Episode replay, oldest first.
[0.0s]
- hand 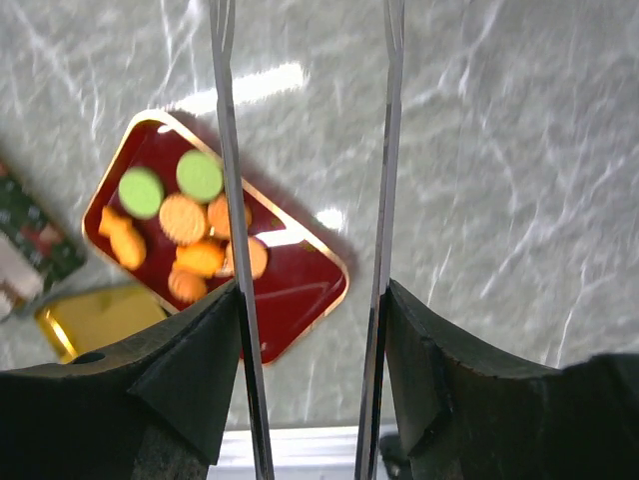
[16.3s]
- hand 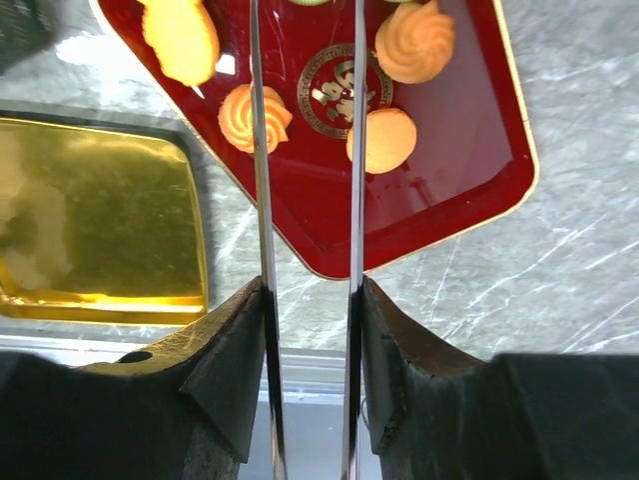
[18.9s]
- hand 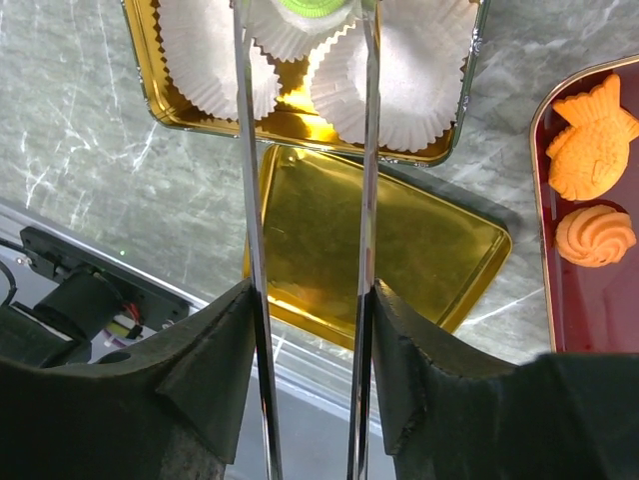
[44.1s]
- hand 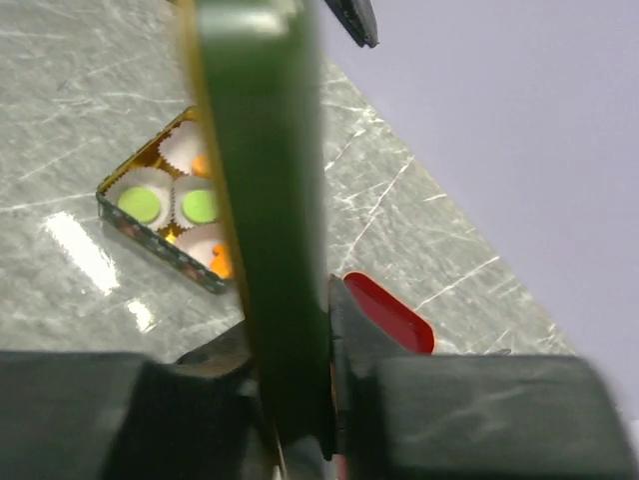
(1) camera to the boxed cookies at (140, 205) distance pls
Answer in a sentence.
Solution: The boxed cookies at (140, 205) are at a depth of 17.6 in.
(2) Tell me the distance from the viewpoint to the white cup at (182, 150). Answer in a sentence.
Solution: The distance from the camera to the white cup at (182, 150) comes out to 19.7 in.
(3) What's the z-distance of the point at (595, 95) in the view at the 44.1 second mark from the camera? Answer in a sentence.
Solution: The camera depth at the point at (595, 95) in the view at the 44.1 second mark is 19.8 in.
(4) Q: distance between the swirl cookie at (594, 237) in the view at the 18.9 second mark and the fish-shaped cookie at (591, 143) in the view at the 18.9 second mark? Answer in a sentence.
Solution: The swirl cookie at (594, 237) in the view at the 18.9 second mark and the fish-shaped cookie at (591, 143) in the view at the 18.9 second mark sit about 2.4 in from each other.
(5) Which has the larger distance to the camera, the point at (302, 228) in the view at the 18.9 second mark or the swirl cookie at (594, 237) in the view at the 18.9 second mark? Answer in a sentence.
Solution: Of the point at (302, 228) in the view at the 18.9 second mark and the swirl cookie at (594, 237) in the view at the 18.9 second mark, the one farther from the camera is the point at (302, 228) in the view at the 18.9 second mark.
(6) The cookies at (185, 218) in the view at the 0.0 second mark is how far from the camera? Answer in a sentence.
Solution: Looking through the camera, the cookies at (185, 218) in the view at the 0.0 second mark is about 14.3 in away.
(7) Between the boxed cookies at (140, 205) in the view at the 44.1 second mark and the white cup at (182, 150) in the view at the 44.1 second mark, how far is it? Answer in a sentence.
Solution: The actual distance between the white cup at (182, 150) in the view at the 44.1 second mark and the boxed cookies at (140, 205) in the view at the 44.1 second mark is close to 3.8 in.
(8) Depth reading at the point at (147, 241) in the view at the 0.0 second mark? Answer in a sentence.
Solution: Relative to the camera, the point at (147, 241) in the view at the 0.0 second mark sits at a depth of 15.5 in.
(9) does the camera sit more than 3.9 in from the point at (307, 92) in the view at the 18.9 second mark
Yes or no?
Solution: yes
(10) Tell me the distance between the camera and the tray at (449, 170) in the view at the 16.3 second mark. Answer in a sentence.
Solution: The estimated depth of the tray at (449, 170) in the view at the 16.3 second mark from the camera is 10.3 in.
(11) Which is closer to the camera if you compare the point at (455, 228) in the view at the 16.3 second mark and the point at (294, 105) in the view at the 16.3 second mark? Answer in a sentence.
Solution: Between the point at (294, 105) in the view at the 16.3 second mark and the point at (455, 228) in the view at the 16.3 second mark, the nearer to the camera turns out to be the point at (294, 105) in the view at the 16.3 second mark.
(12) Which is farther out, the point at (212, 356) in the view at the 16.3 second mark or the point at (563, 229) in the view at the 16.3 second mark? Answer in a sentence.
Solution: Comparing the point at (212, 356) in the view at the 16.3 second mark with the point at (563, 229) in the view at the 16.3 second mark, the object at greater depth is the point at (563, 229) in the view at the 16.3 second mark.
